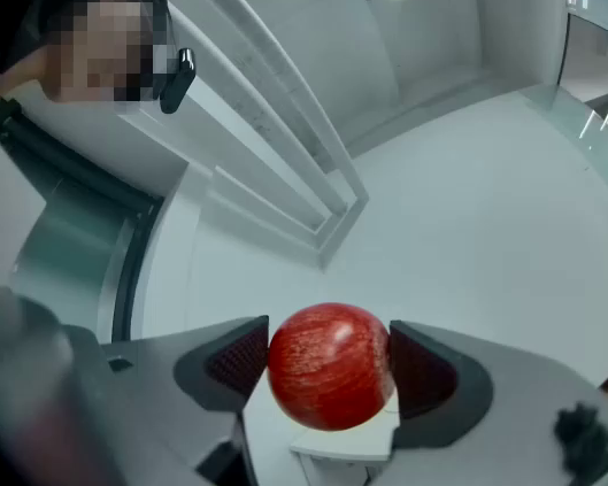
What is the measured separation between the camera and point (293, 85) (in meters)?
0.59

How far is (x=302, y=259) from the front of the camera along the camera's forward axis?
3.668ft

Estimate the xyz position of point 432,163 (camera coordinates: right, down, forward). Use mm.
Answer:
(917, -571, 968)

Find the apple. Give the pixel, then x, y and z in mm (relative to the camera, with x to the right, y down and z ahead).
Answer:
(330,364), at (13, 69, 86)

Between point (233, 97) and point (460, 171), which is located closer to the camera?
point (233, 97)

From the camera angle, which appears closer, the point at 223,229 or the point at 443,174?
the point at 223,229

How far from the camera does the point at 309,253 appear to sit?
121.8cm

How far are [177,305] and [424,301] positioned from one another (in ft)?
3.52

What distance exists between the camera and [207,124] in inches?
25.89

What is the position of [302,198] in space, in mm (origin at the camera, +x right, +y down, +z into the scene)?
(-11, -310, 1181)

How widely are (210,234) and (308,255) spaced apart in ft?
2.27

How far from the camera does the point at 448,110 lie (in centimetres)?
106.7

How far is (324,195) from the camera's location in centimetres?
115.7

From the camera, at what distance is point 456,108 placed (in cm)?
101.0

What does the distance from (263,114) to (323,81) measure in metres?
1.49

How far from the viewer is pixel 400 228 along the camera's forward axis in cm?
100.2

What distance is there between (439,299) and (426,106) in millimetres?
1924

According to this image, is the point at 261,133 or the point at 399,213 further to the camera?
the point at 399,213
